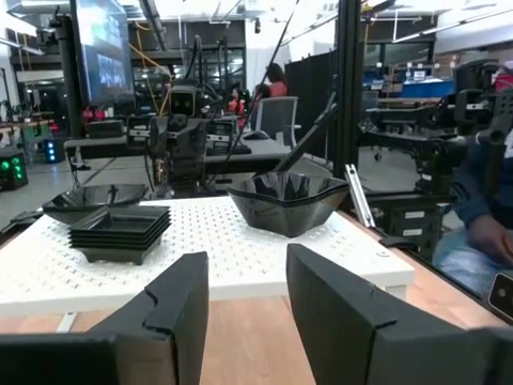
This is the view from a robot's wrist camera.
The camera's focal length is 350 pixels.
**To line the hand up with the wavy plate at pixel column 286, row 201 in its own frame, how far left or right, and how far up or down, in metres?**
right 0.051, down 0.047

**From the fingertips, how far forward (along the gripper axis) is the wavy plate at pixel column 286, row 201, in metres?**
0.172

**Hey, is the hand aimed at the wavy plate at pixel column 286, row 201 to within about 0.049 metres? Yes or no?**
No.

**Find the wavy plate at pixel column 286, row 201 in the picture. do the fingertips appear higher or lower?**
Lower.

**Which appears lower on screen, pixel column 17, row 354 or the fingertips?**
Pixel column 17, row 354.

